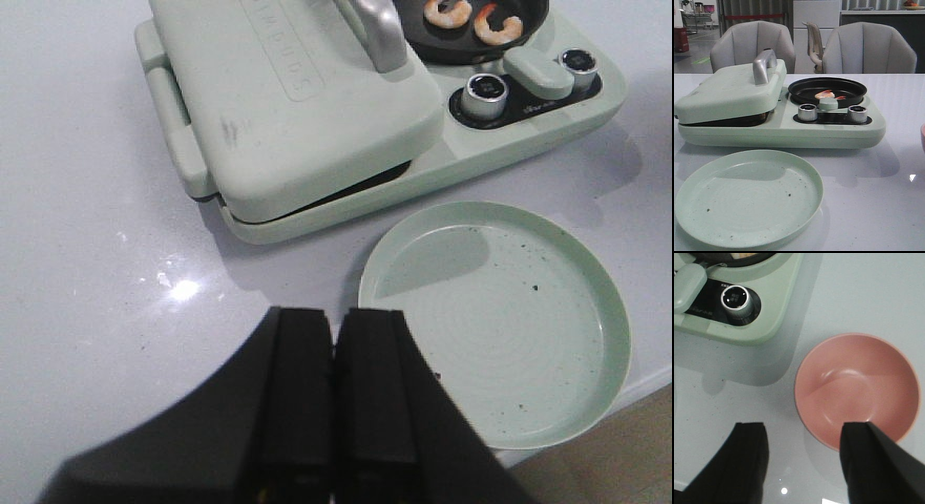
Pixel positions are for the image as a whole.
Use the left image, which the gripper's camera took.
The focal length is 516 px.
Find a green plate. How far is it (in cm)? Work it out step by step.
Position in the image: (504, 316)
Edge pixels: (414, 214), (602, 416)
Apparent span = √((602 - 414)² + (416 - 214)²) = 276 px
Real span ≈ 18.4 cm
Distance = focal length · real span / apparent span = 516 · 18.4 / 276 = 34.4 cm
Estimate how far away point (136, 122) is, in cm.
48.8
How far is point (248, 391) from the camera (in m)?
0.082
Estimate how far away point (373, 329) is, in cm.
10.6
